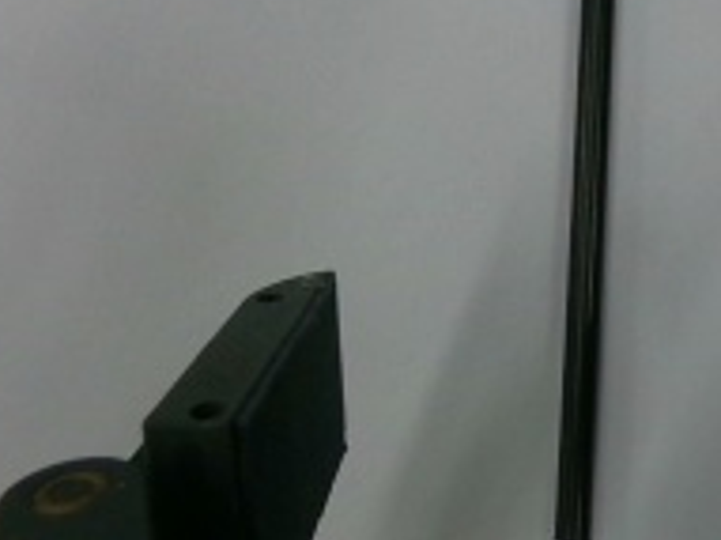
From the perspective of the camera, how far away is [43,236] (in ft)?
0.524

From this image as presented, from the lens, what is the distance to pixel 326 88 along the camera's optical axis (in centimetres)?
15.0

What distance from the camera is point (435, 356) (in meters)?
0.140

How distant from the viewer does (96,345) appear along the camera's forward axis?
6.11 inches

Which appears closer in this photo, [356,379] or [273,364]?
[273,364]

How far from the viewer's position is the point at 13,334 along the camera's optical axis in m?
0.159

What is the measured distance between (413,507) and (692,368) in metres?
0.052

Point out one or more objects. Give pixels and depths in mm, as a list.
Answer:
- thin black brush (583, 198): 135 mm

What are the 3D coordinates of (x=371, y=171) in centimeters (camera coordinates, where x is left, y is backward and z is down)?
(-0.3, -14.6, -1.7)

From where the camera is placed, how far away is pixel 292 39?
15.2cm

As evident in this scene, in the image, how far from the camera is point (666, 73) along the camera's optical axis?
135 millimetres

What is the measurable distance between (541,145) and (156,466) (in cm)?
9.2

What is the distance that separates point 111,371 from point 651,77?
4.25 inches

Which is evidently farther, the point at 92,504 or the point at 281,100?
the point at 281,100

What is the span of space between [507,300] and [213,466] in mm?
79

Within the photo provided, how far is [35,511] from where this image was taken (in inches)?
2.66

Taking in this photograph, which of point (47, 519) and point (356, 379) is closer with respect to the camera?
point (47, 519)

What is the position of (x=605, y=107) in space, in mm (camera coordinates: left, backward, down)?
(-42, -136, -28)
